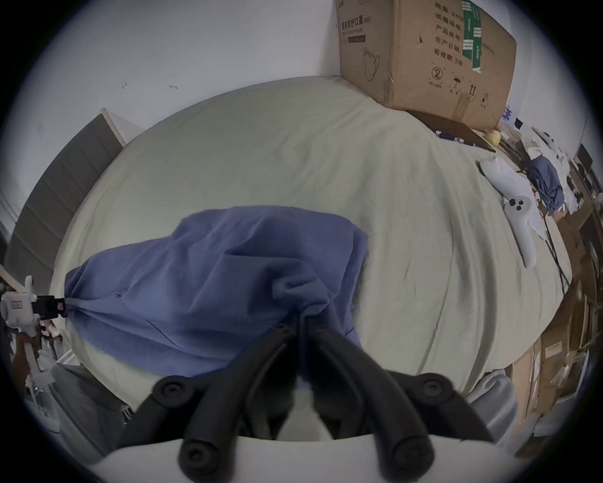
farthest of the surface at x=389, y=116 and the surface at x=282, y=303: the surface at x=389, y=116
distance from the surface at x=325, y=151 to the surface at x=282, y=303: 22.5cm
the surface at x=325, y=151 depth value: 24.6cm
